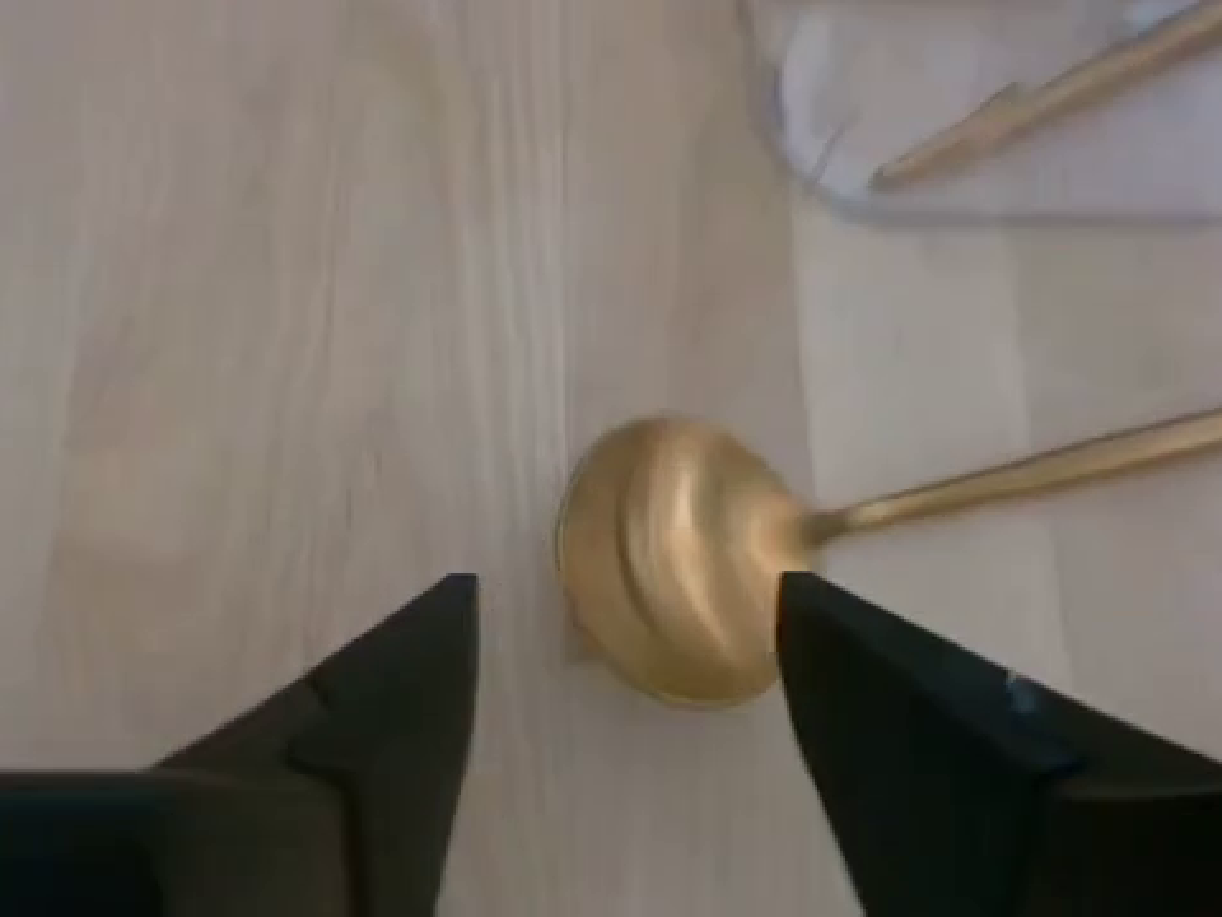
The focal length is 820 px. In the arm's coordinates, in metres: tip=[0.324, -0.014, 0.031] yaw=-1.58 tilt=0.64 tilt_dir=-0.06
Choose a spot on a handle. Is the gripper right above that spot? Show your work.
Handle: at (1106, 457)
Where the gripper would land: (607, 616)
Gap right in the picture ≈ 0.104 m
Gap up in the picture ≈ 0.035 m
Picture right, in the arm's axes = (cos(yaw), sin(yaw)) = (cos(-1.58), sin(-1.58)) = (-0.009, -1.000)
Picture up, in the arm's axes = (-sin(yaw), cos(yaw)) = (1.000, -0.009)
Move = gap right × picture right + gap up × picture up = 0.104 × (-0.009, -1.000) + 0.035 × (1.000, -0.009) = (0.034, -0.104) m
Target = tip + move = (0.324, -0.014) + (0.034, -0.104) = (0.358, -0.118) m
Length of the move = √(0.034² + (-0.104)²) = 0.109 m
Lined up (within 0.02 m)? 0.109 ≥ 0.02, so no
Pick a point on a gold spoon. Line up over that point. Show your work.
Gold spoon: at (686, 526)
Where the gripper would land: (607, 616)
Gap right in the picture ≈ 0.013 m
Gap up in the picture ≈ 0.015 m
Picture right, in the arm's axes = (cos(yaw), sin(yaw)) = (cos(-1.58), sin(-1.58)) = (-0.009, -1.000)
Picture up, in the arm's axes = (-sin(yaw), cos(yaw)) = (1.000, -0.009)
Move = gap right × picture right + gap up × picture up = 0.013 × (-0.009, -1.000) + 0.015 × (1.000, -0.009) = (0.015, -0.013) m
Target = tip + move = (0.324, -0.014) + (0.015, -0.013) = (0.339, -0.027) m
Length of the move = √(0.015² + (-0.013)²) = 0.01985 m
Lined up before moving (within 0.02 m)? 0.01985 < 0.02, so yes
